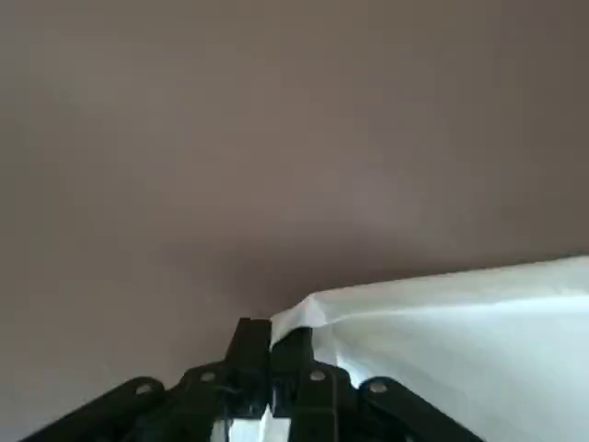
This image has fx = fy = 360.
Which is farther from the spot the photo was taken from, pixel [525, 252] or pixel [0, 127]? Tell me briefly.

The more distant is pixel [0, 127].

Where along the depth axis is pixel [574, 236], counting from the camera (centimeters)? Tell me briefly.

Roughly 15.7cm from the viewpoint.

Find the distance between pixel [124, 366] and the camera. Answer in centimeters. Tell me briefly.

20.4cm or so.

